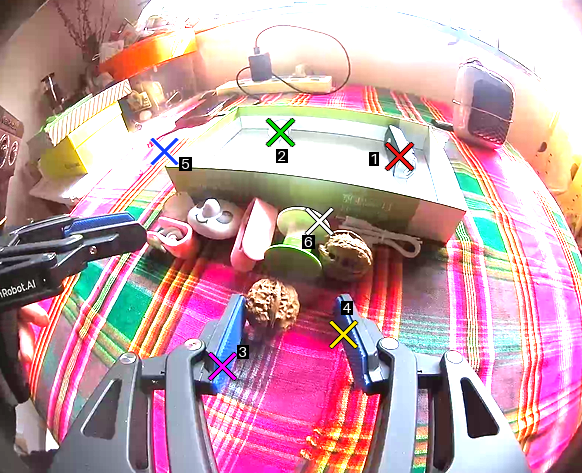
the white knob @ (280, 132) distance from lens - 0.237 metres.
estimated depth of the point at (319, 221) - 0.132 metres.
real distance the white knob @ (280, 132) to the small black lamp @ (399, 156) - 0.132 metres.
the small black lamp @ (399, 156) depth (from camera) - 0.179 metres.
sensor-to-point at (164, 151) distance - 0.281 metres.
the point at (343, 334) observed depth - 0.097 metres.
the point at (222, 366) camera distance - 0.071 metres.
